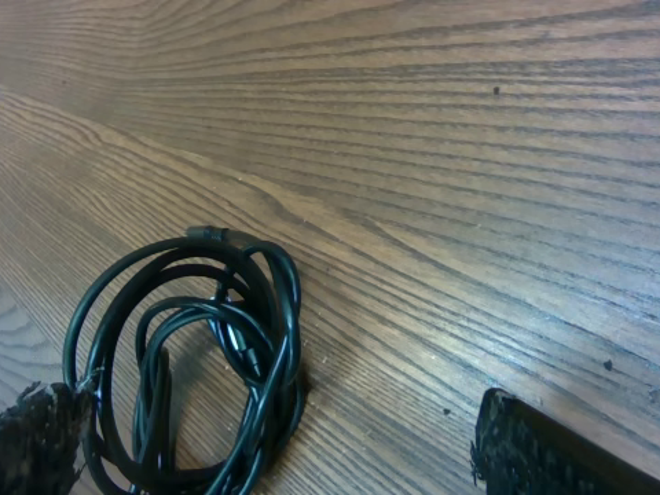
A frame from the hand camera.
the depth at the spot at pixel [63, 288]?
Approximately 31.0 centimeters.

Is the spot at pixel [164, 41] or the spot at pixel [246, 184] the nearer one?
The spot at pixel [246, 184].

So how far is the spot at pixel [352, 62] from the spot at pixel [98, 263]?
Approximately 21.5 centimeters.

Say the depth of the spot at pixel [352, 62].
Approximately 24.3 centimeters.

